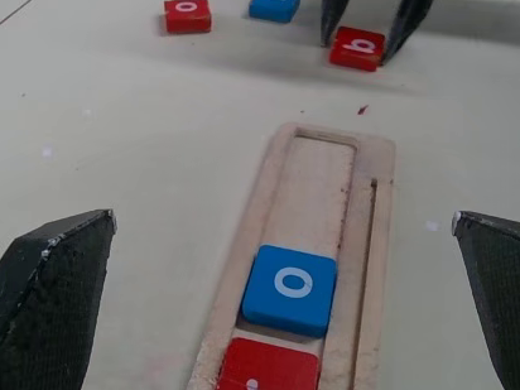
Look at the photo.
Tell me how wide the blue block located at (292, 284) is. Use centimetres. 3 centimetres
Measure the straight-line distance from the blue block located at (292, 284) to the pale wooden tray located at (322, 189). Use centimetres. 6 centimetres
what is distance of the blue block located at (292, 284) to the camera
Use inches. 7 inches
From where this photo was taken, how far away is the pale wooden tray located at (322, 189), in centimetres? 23 centimetres
